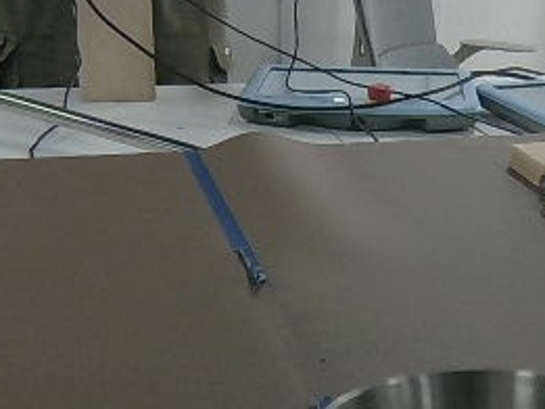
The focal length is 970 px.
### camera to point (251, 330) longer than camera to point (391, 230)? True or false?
False.

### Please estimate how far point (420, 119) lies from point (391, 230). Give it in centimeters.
61.9 centimetres.

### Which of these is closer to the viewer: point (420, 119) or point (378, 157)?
Point (378, 157).

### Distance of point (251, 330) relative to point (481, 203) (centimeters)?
22.7 centimetres.

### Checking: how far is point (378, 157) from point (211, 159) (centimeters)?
11.9 centimetres.

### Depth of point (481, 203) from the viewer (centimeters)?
61.1 centimetres.

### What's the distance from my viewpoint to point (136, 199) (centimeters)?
61.9 centimetres.

